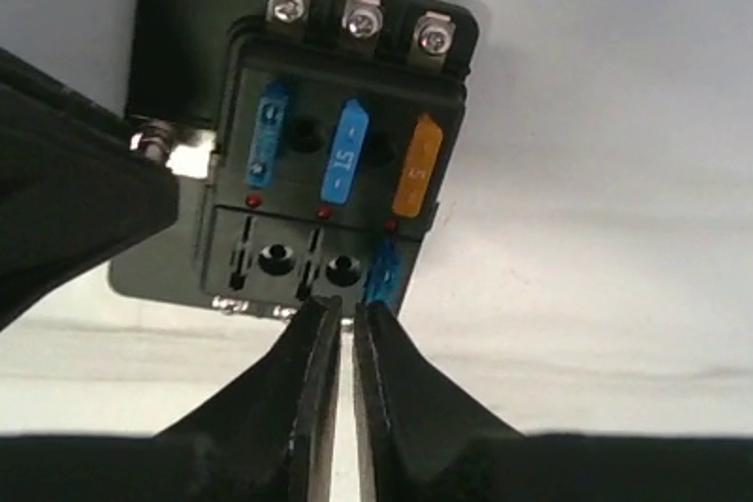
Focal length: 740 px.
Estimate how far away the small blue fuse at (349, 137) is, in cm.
14.8
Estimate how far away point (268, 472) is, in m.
0.065
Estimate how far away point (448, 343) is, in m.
0.204
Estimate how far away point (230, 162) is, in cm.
15.0
